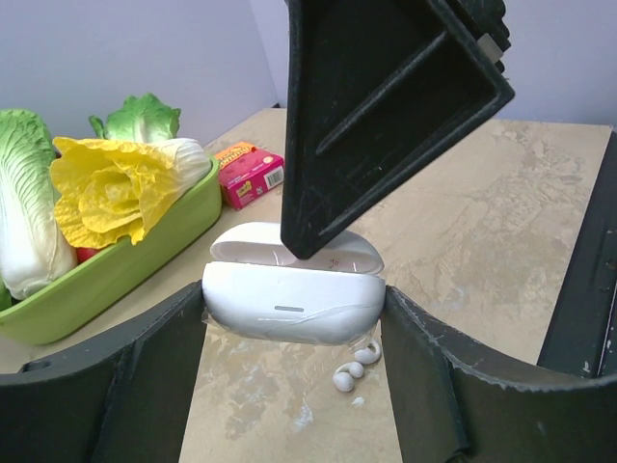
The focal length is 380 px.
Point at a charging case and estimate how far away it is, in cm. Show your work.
Pixel: (264, 293)
Endpoints: (204, 274), (384, 293)
Span in pixels = √((384 − 204)² + (293 − 274)²) = 181 px
True span ≈ 6.4 cm
Depth = focal length × true span ÷ span in pixels = 380 × 6.4 ÷ 181 = 13.4 cm
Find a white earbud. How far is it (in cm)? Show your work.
Pixel: (352, 370)
Endpoints: (337, 388), (357, 363)
Span in pixels = √((357 − 337)² + (388 − 363)²) = 32 px
True span ≈ 2.7 cm
Depth = focal length × true span ÷ span in pixels = 380 × 2.7 ÷ 32 = 32.1 cm
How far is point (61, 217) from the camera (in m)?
0.42
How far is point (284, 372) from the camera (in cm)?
34.2
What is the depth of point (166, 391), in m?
0.10
